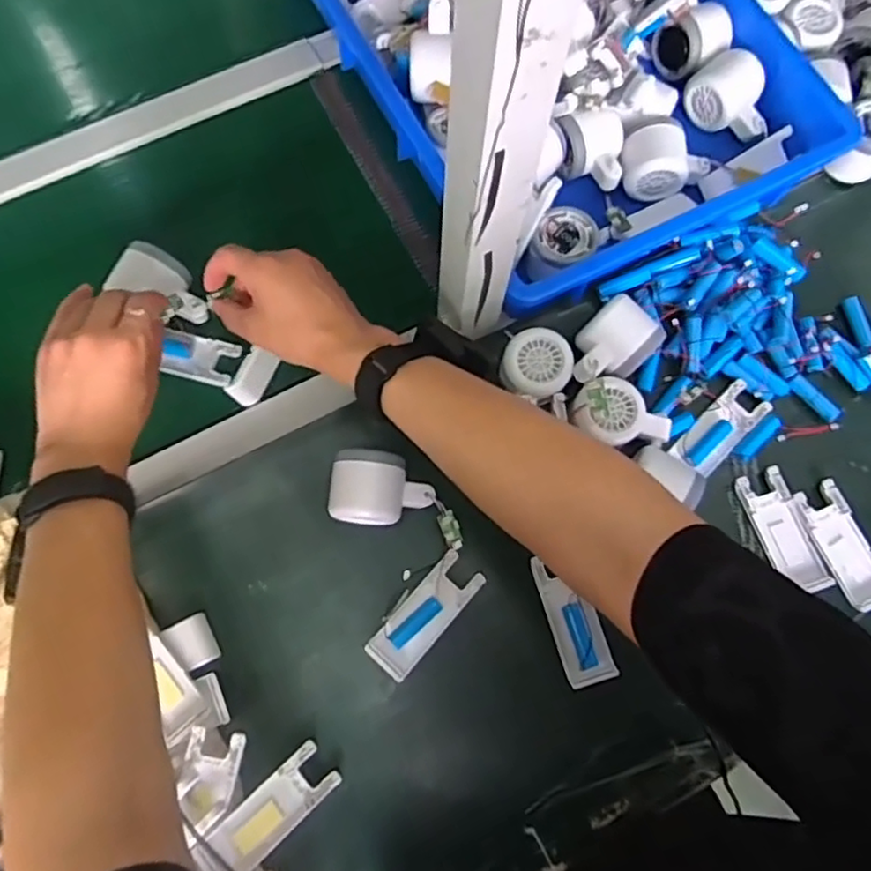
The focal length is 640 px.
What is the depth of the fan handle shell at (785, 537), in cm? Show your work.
Endpoints: (769, 467), (828, 588)
Actual size: about 11.3 cm
Apparent size = sqrt((828 - 769)^2 + (588 - 467)^2) = 135 px
Depth = focal length * actual size / apparent size = 640 * 11.3 / 135 = 53.6 cm
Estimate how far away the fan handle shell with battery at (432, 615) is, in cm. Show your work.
Endpoints: (458, 555), (372, 659)
Actual size: about 10.9 cm
Apparent size = sqrt((458 - 372)^2 + (659 - 555)^2) = 135 px
Depth = focal length * actual size / apparent size = 640 * 10.9 / 135 = 51.7 cm
